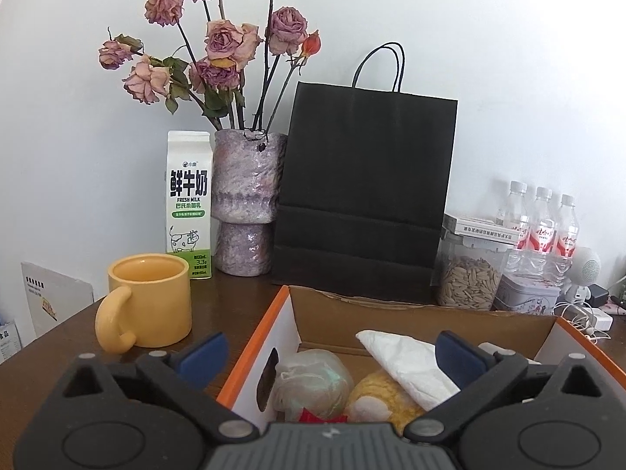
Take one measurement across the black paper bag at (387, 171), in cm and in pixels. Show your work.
Actual span ≈ 24.7 cm
Opposite edges: (285, 157), (448, 180)
Span in pixels = √((448 - 285)² + (180 - 157)²) = 165 px
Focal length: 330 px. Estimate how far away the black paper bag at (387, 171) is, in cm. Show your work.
Distance from the camera = focal length × actual span / span in pixels = 330 × 24.7 / 165 = 49.4 cm
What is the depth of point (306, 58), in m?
0.338
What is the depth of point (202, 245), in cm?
48.2
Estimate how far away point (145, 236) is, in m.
0.651
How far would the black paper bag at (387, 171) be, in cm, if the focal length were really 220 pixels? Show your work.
Distance from the camera = focal length × actual span / span in pixels = 220 × 24.7 / 165 = 32.9 cm
